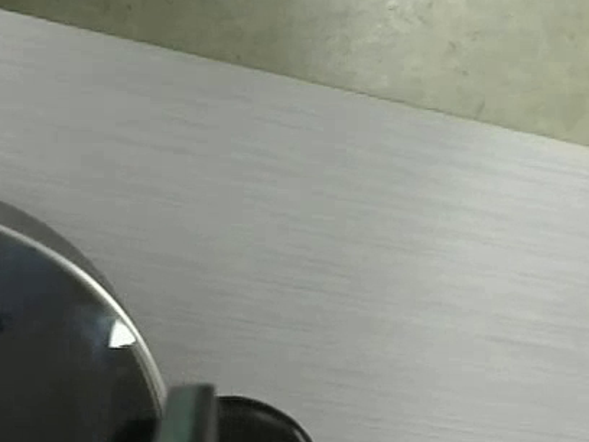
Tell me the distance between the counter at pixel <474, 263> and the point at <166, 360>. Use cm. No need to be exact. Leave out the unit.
19

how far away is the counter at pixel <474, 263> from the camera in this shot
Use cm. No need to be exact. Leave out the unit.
62

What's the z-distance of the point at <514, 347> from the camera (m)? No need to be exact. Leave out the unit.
0.64

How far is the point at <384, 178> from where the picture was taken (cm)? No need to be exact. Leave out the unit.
60

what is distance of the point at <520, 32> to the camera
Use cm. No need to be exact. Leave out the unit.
151

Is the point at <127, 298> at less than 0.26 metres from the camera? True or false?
false

